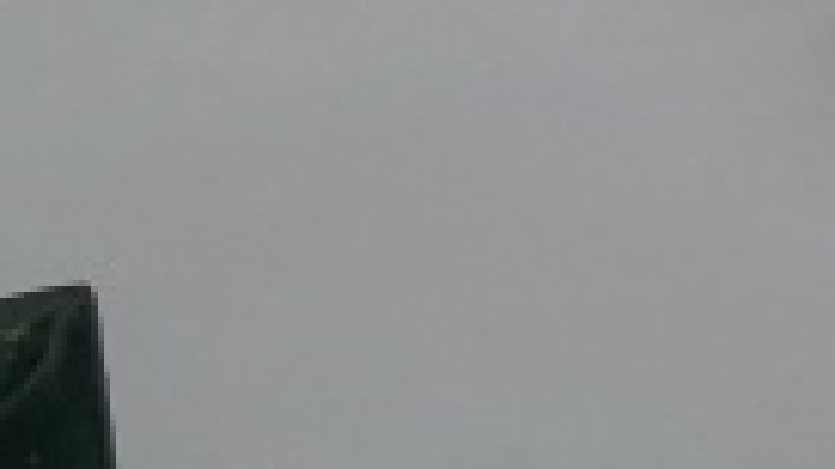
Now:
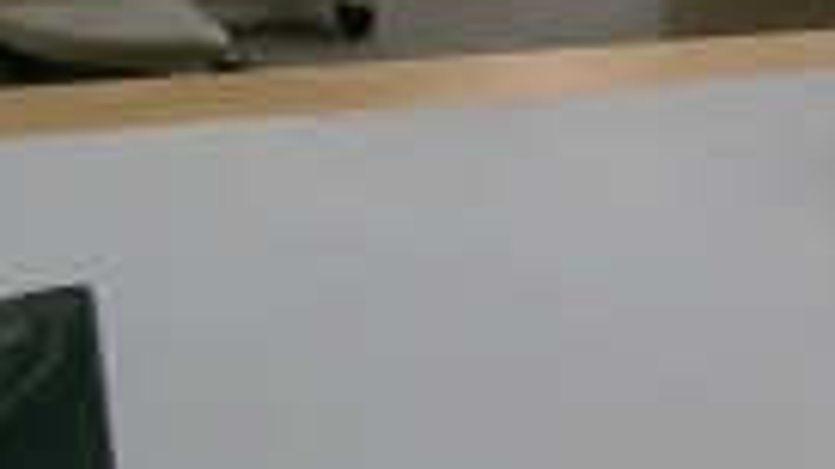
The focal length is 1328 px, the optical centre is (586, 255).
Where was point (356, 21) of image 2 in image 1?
out of view
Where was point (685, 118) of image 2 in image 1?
out of view
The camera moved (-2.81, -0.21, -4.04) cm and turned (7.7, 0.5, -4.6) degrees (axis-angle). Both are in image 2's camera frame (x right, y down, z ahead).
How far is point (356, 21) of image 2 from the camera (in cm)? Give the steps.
Same point in image 1: out of view, so can't triangulate
Depth by eye: about 222.4 cm
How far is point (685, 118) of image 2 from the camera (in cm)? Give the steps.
Same point in image 1: out of view, so can't triangulate
Depth by eye: about 46.8 cm
